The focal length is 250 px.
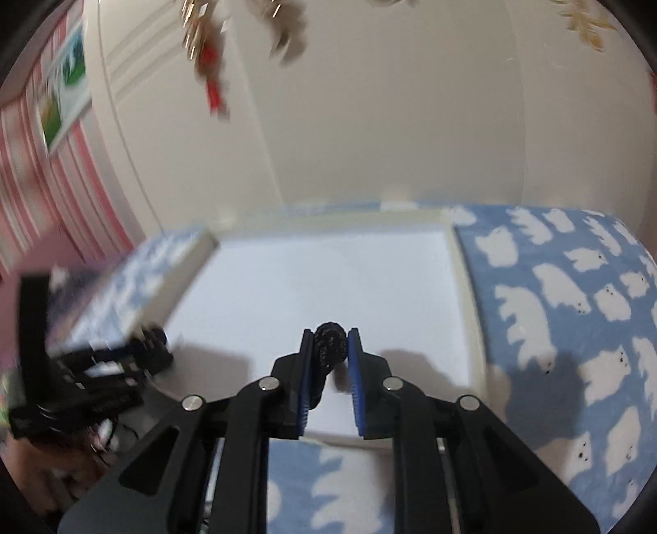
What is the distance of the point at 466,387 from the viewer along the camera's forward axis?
0.471 feet

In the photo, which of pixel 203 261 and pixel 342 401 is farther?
pixel 203 261

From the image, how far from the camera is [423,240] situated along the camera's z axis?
27.5cm

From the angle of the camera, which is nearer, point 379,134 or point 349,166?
point 379,134

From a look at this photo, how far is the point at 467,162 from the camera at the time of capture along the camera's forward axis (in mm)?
305

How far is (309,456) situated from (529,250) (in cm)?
29.7

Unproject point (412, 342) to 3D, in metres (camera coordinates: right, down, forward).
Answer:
(0.066, 0.057, 0.185)

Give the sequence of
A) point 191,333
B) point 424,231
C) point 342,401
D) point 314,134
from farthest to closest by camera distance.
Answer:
point 314,134
point 424,231
point 191,333
point 342,401

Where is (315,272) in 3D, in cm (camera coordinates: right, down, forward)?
(-1.4, 0.3, 27.1)

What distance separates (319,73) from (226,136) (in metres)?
0.174

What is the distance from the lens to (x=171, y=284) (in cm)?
28.6

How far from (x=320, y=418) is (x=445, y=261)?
191mm

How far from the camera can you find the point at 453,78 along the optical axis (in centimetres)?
23.1

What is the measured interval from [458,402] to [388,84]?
342 millimetres

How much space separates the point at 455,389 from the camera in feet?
0.479

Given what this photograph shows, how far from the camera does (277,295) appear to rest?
0.256 m

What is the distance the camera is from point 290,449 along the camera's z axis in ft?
0.450

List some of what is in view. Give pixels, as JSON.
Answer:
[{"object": "black braided cord", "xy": [329, 343]}]
